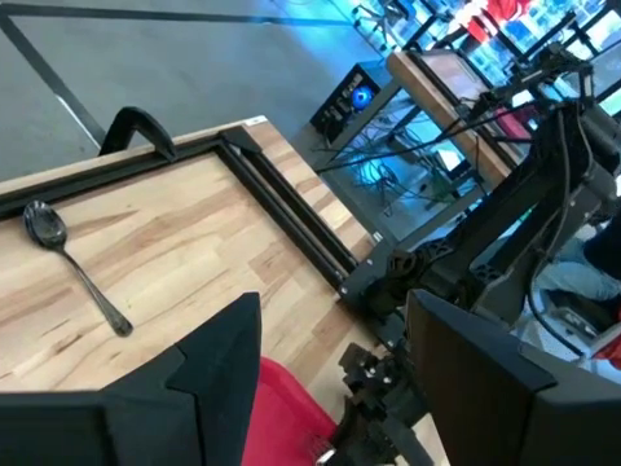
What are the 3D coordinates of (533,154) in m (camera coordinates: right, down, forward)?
(0.276, -0.097, 0.528)

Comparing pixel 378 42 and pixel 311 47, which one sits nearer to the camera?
pixel 311 47

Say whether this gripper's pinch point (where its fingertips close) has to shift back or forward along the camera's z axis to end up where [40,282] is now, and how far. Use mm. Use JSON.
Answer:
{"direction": "forward", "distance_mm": 298}

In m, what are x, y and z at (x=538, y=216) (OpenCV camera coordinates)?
(0.253, -0.018, 0.472)

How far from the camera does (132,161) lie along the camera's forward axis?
55.2 centimetres

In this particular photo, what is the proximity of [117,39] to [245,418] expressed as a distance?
8.053 feet

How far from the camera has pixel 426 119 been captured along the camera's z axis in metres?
3.05

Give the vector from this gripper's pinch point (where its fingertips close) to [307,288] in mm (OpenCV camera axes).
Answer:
(-12, 64, 531)

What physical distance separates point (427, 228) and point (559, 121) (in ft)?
5.05

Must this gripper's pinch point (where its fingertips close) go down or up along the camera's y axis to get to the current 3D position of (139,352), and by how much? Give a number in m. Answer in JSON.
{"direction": "down", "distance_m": 0.105}

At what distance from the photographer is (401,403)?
0.45m

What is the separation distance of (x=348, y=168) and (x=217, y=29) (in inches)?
52.11

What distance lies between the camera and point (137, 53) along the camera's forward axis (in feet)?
7.00

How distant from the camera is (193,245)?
1.814 ft

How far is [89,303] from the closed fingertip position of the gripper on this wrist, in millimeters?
399

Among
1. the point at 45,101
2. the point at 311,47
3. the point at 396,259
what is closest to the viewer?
the point at 396,259

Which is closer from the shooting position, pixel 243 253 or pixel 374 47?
pixel 243 253

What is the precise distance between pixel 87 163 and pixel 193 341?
1.700 ft

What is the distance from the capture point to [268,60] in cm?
298.9

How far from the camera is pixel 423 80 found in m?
1.76

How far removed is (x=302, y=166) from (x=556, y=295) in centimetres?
244.7

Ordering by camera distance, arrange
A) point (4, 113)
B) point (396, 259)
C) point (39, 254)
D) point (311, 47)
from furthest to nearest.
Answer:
point (311, 47) > point (4, 113) > point (396, 259) > point (39, 254)

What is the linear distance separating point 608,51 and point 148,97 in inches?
104.94

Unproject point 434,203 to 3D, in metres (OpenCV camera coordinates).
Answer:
(0.872, -0.206, 3.009)

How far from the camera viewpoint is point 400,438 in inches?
15.66

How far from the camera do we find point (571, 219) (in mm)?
461
